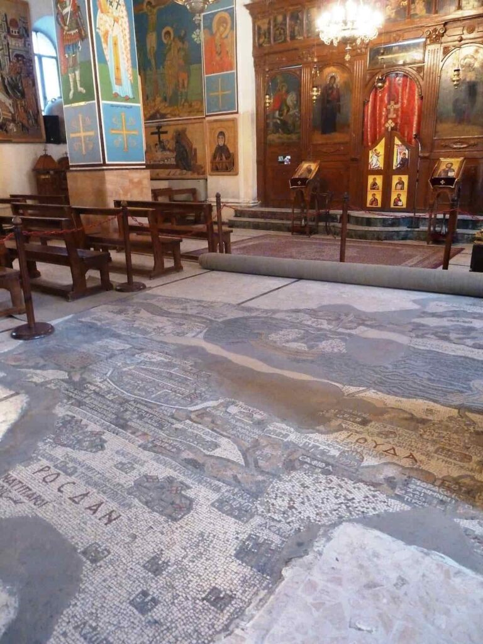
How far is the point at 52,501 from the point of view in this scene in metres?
2.43

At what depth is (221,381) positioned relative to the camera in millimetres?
3742

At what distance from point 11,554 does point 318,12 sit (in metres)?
12.8

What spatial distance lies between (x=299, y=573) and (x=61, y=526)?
107 centimetres

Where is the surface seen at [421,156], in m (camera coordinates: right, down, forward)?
(3.90, -3.59, 10.91)

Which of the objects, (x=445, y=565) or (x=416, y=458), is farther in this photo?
(x=416, y=458)

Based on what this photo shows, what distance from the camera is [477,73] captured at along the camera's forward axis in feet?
32.9

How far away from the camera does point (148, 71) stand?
14.7m

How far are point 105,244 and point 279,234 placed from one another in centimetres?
519

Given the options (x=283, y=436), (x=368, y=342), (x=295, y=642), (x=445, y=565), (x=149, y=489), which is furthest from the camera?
(x=368, y=342)

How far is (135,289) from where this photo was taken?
653 cm

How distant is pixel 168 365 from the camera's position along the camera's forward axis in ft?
13.4

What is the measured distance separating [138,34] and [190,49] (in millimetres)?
2222

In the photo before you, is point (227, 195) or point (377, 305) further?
point (227, 195)

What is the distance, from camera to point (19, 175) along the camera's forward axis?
44.8ft

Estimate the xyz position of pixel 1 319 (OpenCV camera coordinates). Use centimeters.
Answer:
(-253, -2, 532)

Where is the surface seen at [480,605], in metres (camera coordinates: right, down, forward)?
(0.86, 1.02, 1.81)

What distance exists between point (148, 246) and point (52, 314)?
221cm

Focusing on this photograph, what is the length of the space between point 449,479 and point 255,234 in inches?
373

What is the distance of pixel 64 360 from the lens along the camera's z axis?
422 centimetres

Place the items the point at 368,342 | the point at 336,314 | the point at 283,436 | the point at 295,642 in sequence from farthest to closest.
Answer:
the point at 336,314 → the point at 368,342 → the point at 283,436 → the point at 295,642

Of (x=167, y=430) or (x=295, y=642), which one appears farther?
(x=167, y=430)

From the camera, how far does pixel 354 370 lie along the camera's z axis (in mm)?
3883
